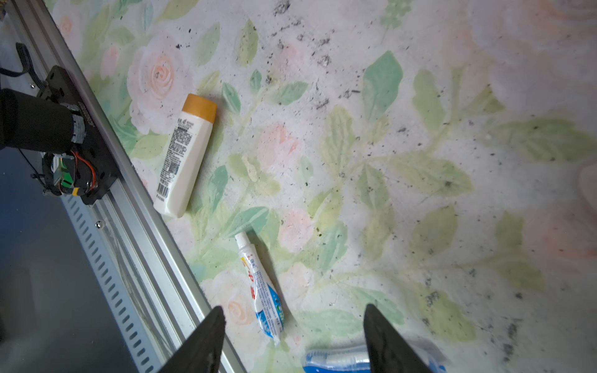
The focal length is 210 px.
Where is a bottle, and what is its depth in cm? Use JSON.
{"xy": [185, 154], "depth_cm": 20.8}
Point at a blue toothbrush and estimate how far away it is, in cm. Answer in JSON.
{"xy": [335, 359], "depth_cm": 17.7}
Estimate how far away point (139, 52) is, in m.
0.264
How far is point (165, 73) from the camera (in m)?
0.250
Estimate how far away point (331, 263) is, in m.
0.188
